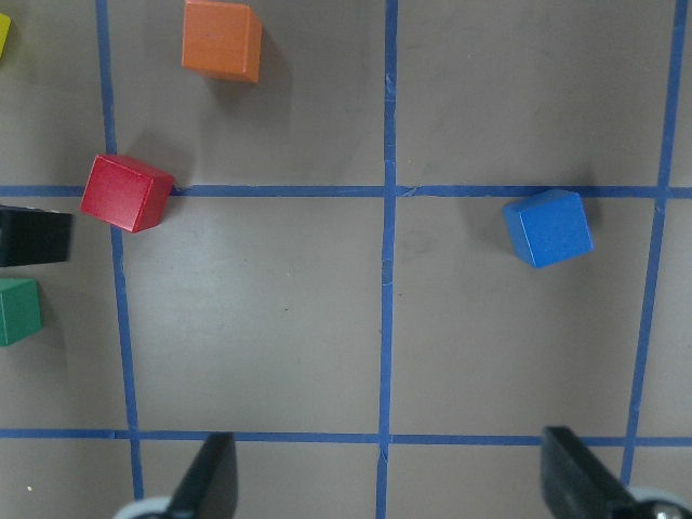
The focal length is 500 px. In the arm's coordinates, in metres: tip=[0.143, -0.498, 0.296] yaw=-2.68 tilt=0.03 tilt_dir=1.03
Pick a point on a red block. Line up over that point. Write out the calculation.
Red block: pixel (125, 194)
Going straight down, the gripper lands at: (369, 281)
Offset right in the image ≈ -0.193 m
Offset up in the image ≈ 0.084 m
Image right, in the arm's axes = (cos(yaw), sin(yaw)) = (cos(-2.68), sin(-2.68)) = (-0.895, -0.445)
Image up, in the arm's axes = (-sin(yaw), cos(yaw)) = (0.445, -0.895)
Move = offset right · image right + offset up · image up = -0.193 · (-0.895, -0.445) + 0.084 · (0.445, -0.895) = (0.210, 0.011) m
New position = tip + move = (0.143, -0.498) + (0.210, 0.011) = (0.353, -0.487) m
Length of the move = √(0.210² + 0.011²) = 0.210 m
Lined up already (within 0.02 m)? 0.210 ≥ 0.02, so no
